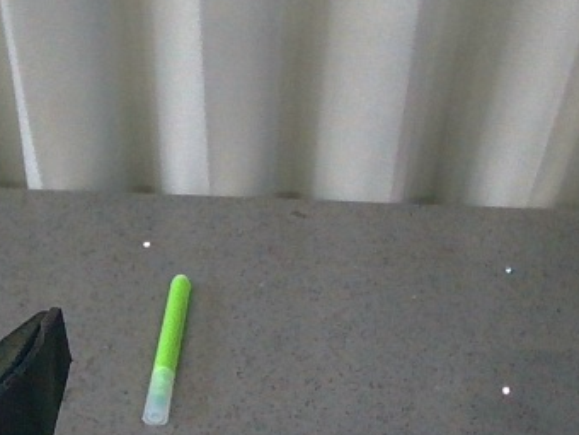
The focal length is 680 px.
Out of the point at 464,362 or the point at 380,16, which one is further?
the point at 380,16

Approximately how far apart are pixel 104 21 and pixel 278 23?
152 mm

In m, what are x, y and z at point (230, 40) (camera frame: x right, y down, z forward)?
(-0.049, -0.149, 0.566)

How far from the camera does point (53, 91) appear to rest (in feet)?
1.935

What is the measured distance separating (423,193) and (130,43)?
12.72 inches

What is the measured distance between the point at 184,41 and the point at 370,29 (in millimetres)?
156

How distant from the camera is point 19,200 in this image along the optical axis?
62.4cm

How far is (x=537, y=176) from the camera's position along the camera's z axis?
64.8cm

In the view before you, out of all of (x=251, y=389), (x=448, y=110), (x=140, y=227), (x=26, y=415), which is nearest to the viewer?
(x=26, y=415)

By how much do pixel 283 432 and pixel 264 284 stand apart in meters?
0.144

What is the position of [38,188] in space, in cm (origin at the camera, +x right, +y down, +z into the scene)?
(-24.0, -2.8, 64.2)

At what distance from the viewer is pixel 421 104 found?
61.4 cm

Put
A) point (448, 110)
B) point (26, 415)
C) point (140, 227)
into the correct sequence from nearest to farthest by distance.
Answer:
point (26, 415)
point (140, 227)
point (448, 110)

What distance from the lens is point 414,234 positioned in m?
0.618

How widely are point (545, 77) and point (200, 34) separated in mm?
297

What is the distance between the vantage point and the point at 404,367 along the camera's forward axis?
481 mm

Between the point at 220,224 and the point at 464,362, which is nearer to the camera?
the point at 464,362

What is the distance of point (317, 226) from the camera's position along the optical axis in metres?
0.619

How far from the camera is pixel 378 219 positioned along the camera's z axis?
25.05 inches

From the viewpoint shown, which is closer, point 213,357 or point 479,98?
point 213,357

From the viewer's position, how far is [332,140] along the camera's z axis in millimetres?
631

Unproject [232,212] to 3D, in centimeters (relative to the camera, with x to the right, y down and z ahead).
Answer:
(-5.3, -0.5, 62.9)

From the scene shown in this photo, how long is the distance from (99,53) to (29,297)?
223 mm
